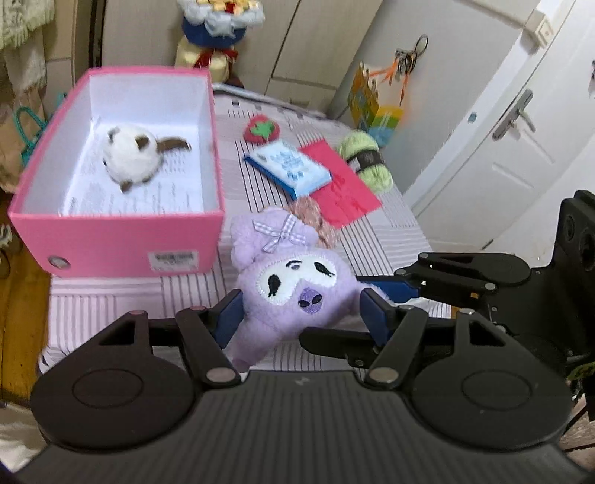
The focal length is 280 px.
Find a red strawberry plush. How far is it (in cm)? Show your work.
Position in the image: (261, 129)
Endpoints: (247, 123), (274, 140)
Apparent size = √((274 - 247)² + (140 - 123)²) = 32 px
True size ≈ 5.6 cm
Distance = focal length × true size / apparent size = 280 × 5.6 / 32 = 49.0 cm
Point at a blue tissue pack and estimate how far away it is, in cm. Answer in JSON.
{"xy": [290, 168], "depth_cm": 41.4}
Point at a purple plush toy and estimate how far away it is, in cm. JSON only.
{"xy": [294, 283], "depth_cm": 15.4}
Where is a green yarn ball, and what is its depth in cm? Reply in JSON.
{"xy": [366, 160], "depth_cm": 46.3}
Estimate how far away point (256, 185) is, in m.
0.415
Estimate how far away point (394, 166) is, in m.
0.944
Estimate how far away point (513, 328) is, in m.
0.107
